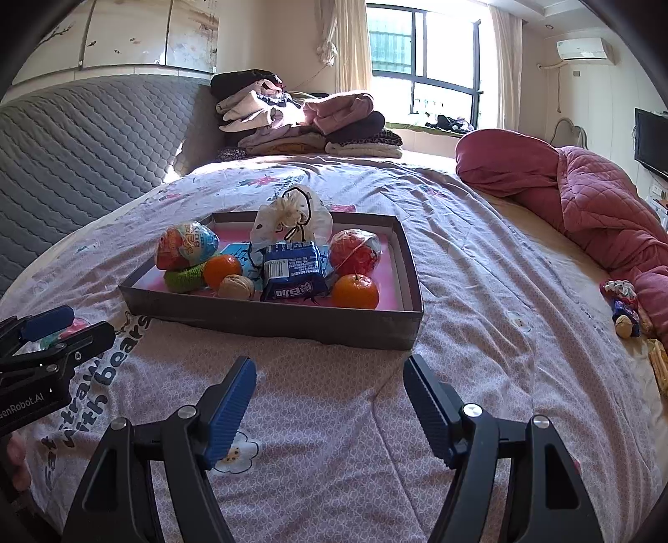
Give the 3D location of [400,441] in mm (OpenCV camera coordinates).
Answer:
(41, 88, 130)

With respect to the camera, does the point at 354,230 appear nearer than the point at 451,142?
Yes

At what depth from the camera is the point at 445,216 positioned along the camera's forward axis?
44.1cm

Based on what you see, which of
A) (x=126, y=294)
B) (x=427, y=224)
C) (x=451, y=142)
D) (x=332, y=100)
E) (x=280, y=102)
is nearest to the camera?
(x=126, y=294)

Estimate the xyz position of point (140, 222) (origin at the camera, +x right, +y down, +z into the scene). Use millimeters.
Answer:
(-431, -158, 446)

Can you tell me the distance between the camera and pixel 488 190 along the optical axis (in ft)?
2.136

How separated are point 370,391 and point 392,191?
1.665 feet

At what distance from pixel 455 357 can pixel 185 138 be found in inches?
52.87

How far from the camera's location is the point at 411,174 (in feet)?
2.225

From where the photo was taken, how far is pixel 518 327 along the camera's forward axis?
197 millimetres

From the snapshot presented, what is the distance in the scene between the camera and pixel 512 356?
176 mm

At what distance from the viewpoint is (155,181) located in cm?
79.7

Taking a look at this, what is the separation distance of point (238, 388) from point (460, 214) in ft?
1.674

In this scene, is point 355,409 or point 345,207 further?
point 345,207

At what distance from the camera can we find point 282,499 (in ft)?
0.336

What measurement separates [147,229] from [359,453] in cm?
52.9

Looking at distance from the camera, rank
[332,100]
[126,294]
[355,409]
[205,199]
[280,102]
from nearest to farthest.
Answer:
[355,409] < [126,294] < [205,199] < [332,100] < [280,102]

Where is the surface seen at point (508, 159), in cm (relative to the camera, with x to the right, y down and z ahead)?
(55.0, -41.2, 57.7)

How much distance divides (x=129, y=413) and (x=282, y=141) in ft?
4.426

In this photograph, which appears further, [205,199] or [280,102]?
[280,102]

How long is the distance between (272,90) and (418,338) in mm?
1555

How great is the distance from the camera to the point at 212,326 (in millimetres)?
207

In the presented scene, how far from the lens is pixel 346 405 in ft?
0.502
